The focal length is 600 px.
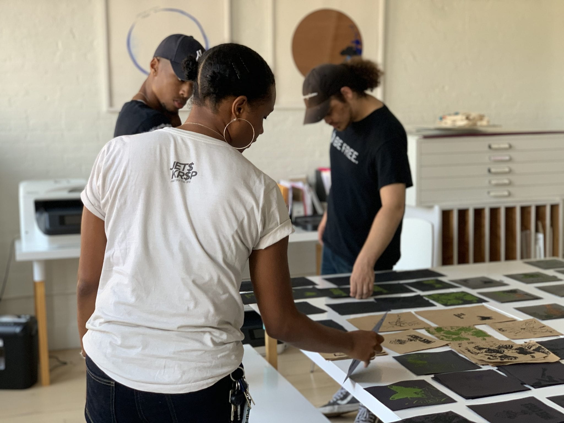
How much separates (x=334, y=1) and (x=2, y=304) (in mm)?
2836

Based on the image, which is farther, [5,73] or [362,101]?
[5,73]

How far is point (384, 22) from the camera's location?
4.02 meters

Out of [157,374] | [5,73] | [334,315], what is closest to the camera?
[157,374]

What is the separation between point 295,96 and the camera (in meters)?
3.98

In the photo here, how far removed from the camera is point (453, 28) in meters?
4.23

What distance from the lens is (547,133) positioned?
144 inches

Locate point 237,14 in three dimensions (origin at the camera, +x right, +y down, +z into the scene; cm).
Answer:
(-28, -125, 379)

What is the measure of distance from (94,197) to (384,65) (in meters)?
3.33

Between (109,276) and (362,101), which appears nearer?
(109,276)

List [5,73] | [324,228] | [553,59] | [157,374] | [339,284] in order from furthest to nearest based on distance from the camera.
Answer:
[553,59]
[5,73]
[324,228]
[339,284]
[157,374]

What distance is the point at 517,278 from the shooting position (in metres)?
2.22

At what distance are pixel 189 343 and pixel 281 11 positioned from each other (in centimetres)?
322

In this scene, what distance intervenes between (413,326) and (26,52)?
112 inches

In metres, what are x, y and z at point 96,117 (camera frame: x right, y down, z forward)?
(-1.13, -0.57, 3.63)

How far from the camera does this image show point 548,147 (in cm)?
367

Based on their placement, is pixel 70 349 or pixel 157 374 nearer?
pixel 157 374

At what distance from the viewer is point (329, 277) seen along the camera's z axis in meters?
2.25

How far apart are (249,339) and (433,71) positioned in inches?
108

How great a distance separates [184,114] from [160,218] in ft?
9.57

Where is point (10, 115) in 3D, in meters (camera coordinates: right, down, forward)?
(-1.59, -0.56, 3.49)

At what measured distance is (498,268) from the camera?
2.37 m

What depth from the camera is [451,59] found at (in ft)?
14.0
